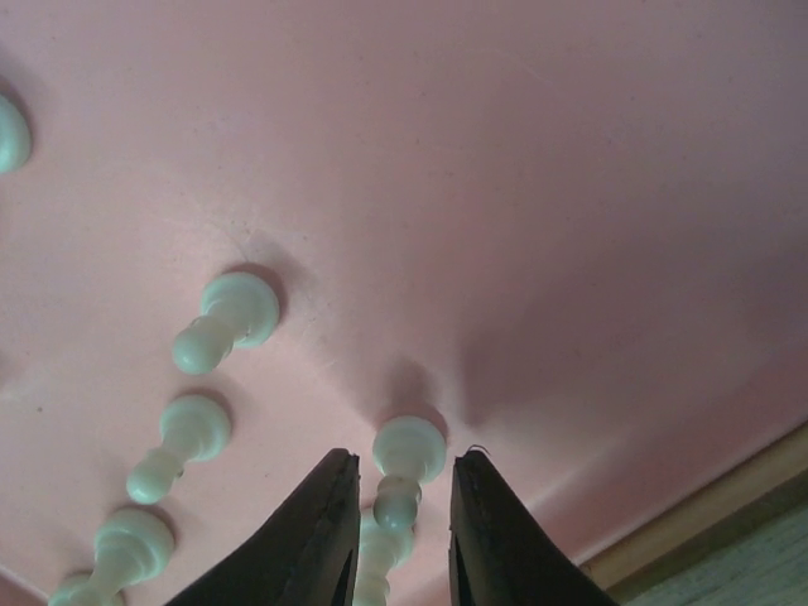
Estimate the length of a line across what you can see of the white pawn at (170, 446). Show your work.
Real size ≈ 2.3 cm
Edge pixels: (127, 481), (221, 408)
Size in pixels = √((221 - 127)² + (481 - 408)²) = 119 px
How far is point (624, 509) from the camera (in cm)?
9.9
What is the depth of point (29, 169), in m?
0.097
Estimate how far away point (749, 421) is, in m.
0.090
